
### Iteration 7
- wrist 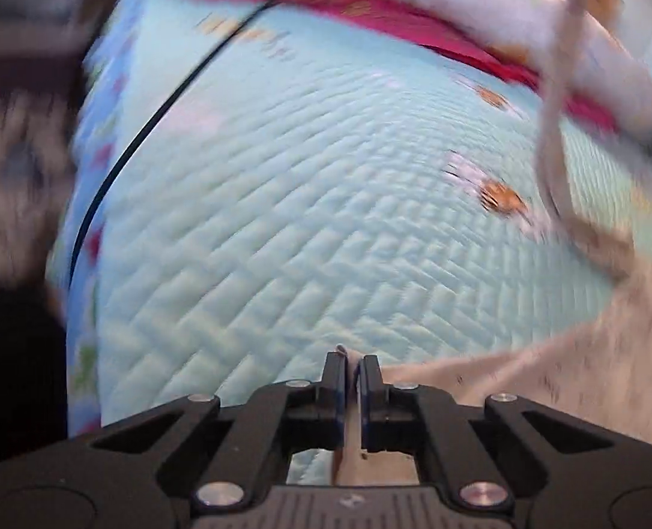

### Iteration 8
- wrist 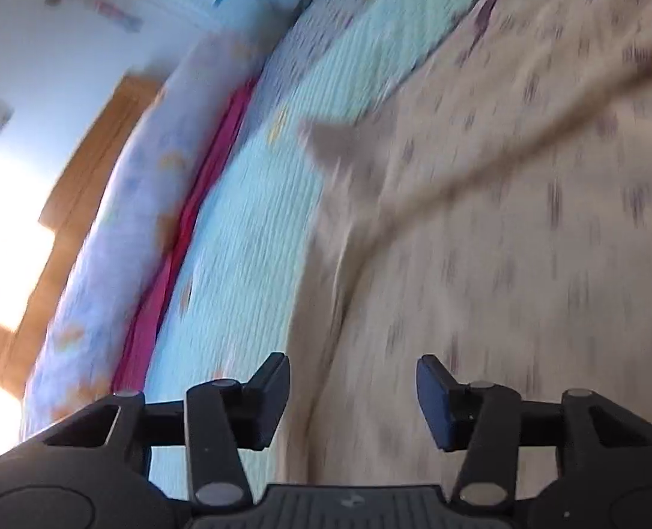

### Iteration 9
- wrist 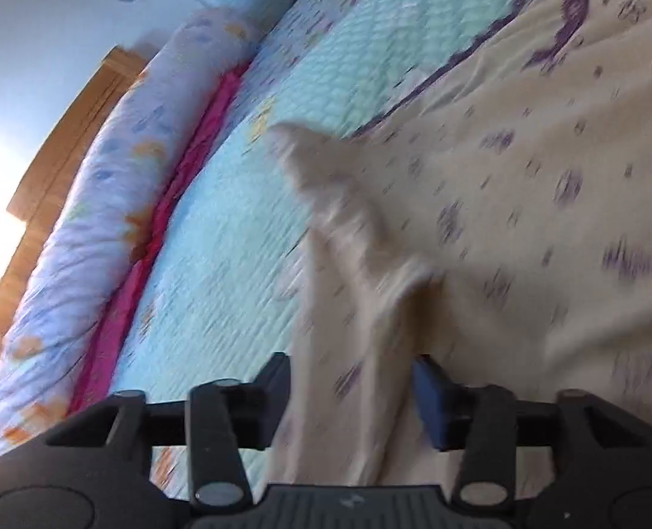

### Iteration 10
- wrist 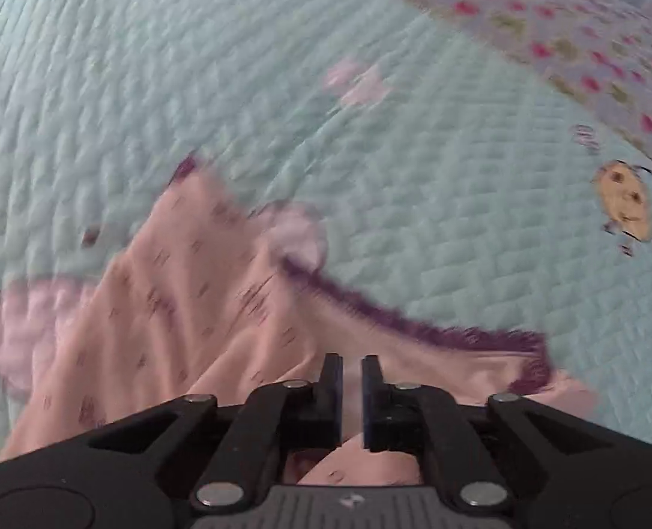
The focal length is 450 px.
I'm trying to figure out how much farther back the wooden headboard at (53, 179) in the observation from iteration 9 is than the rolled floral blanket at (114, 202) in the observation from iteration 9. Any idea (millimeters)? ~327 mm
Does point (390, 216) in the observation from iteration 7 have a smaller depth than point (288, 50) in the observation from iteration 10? no
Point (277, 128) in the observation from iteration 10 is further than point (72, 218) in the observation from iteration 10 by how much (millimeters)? ~51 mm
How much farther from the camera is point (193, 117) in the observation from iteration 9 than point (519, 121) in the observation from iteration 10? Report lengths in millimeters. 853 mm
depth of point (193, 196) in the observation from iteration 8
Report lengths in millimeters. ~1179 mm
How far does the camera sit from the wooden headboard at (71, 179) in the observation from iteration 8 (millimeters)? ~1422 mm
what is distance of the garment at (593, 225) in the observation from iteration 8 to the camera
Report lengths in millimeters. ~177 mm
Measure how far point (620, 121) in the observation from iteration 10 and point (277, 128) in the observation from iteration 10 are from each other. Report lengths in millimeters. ~332 mm
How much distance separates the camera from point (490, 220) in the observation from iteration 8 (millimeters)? ~241 mm
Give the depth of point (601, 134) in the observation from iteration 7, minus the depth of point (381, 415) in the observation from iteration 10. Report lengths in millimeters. 995 mm
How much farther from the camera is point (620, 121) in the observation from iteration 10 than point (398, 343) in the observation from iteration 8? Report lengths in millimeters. 89 mm
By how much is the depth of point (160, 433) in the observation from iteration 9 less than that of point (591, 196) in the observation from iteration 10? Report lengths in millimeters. 186 mm
